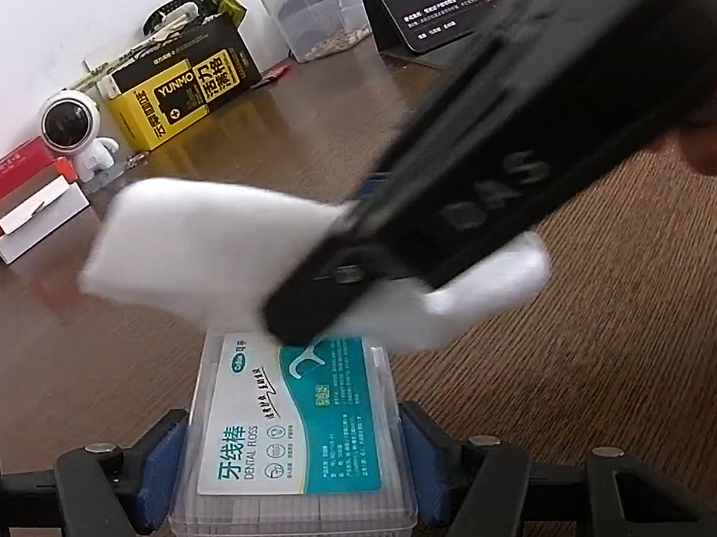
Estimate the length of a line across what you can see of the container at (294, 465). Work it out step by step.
Physical span ≈ 4.8 cm
Opposite edges: (184, 451), (405, 451)
Apparent span = 405 - 184 = 221 px
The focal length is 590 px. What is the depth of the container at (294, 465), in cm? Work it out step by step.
Depth = focal length * physical span / apparent span = 590 * 4.8 / 221 = 12.8 cm
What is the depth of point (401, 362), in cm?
20.2
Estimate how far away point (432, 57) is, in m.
0.53
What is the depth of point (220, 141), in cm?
61.4
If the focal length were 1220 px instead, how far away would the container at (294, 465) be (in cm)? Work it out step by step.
Depth = focal length * physical span / apparent span = 1220 * 4.8 / 221 = 26.5 cm
